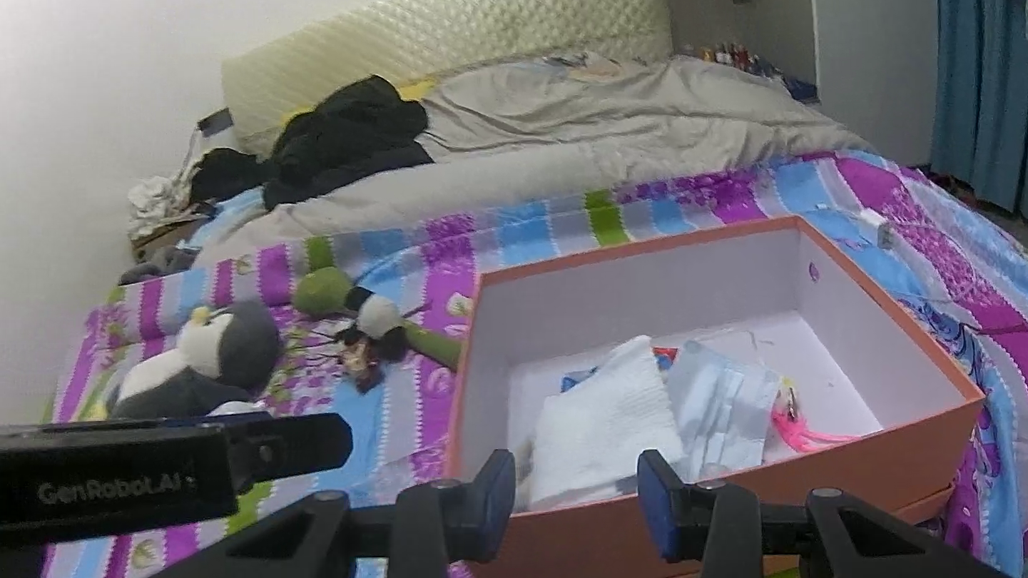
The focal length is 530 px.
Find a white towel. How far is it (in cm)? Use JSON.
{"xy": [592, 430], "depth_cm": 38.9}
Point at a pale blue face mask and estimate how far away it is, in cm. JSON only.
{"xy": [723, 401], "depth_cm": 41.8}
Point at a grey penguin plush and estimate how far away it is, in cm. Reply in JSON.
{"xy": [223, 360], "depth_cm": 57.7}
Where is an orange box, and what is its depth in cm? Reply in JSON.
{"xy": [770, 292], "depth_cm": 54.8}
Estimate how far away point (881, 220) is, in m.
0.63
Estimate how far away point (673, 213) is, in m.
0.80
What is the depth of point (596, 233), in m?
0.79
